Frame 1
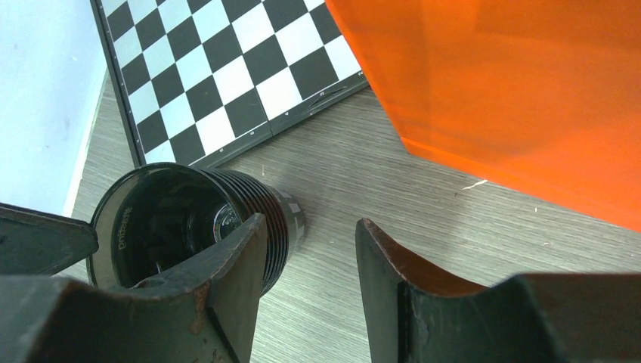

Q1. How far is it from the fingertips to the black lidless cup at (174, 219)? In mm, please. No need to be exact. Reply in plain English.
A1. The fingertips are 97 mm from the black lidless cup at (174, 219).

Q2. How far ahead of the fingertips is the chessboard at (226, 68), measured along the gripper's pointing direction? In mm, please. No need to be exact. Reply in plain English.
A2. 201 mm forward.

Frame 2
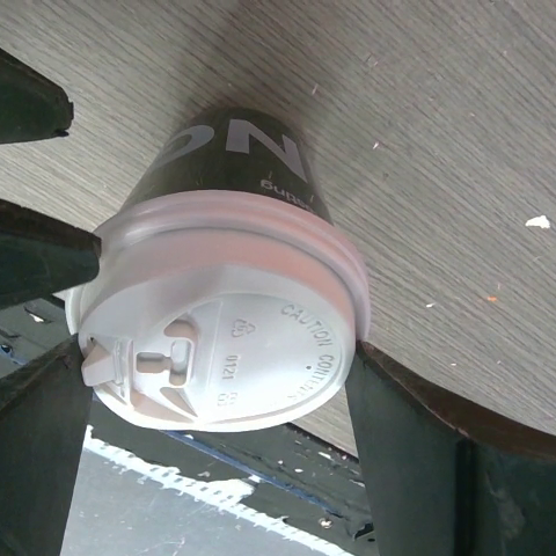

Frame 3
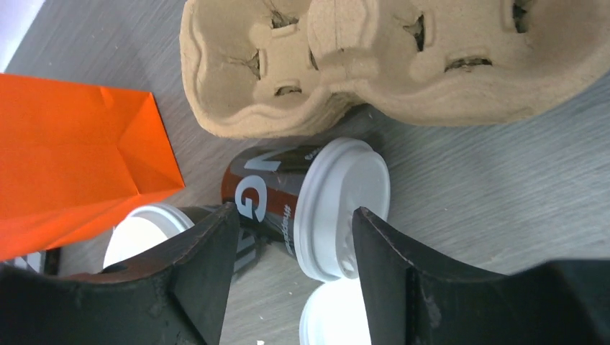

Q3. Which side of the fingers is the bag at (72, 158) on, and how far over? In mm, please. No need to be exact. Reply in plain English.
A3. Roughly 180 mm to the left.

